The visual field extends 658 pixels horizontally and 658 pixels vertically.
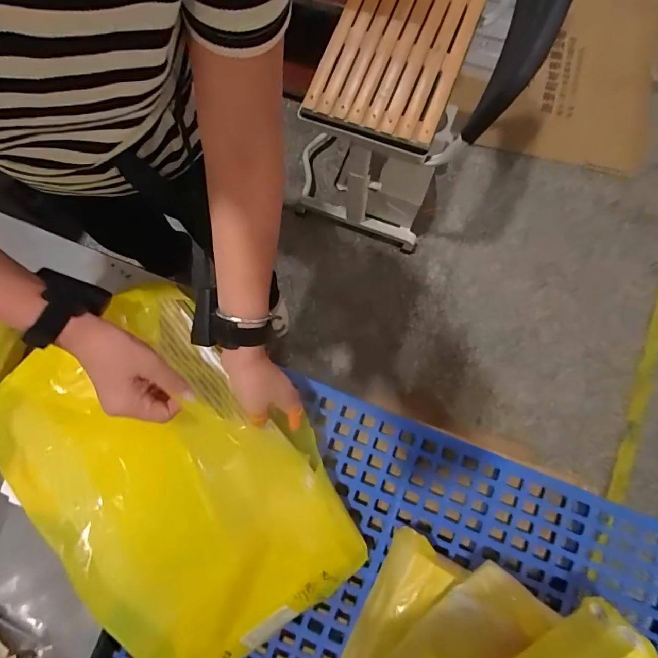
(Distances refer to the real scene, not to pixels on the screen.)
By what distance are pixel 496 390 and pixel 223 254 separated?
114.7 centimetres

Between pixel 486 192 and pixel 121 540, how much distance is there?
1.482m

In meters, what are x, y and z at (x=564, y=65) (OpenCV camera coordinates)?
(0.878, -0.994, 1.526)

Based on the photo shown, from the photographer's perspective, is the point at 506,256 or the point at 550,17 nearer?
the point at 550,17

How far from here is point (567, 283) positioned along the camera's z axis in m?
1.412

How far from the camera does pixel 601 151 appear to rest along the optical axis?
1432mm

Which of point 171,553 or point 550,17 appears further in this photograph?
point 550,17

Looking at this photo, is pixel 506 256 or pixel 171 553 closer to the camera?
pixel 171 553

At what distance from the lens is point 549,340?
4.408ft

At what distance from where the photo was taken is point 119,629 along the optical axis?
19.21 inches

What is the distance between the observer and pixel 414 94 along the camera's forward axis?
2.691ft

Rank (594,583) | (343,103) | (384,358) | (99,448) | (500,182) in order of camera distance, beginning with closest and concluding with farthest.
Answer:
(99,448)
(594,583)
(343,103)
(384,358)
(500,182)

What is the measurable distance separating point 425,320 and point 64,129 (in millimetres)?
1166

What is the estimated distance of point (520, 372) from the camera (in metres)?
1.341

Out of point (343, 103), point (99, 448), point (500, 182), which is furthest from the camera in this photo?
point (500, 182)

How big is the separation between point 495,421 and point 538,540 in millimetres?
716

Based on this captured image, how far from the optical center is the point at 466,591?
1.561ft

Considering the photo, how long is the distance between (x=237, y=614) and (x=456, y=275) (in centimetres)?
115.1

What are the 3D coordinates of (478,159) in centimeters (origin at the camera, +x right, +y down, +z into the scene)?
(52.4, -60.5, 143.2)

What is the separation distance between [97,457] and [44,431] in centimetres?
7.8

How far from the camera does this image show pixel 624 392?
132.1 centimetres

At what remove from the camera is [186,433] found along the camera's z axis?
49.6 cm

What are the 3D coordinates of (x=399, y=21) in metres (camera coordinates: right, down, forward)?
(0.148, -0.667, 0.856)
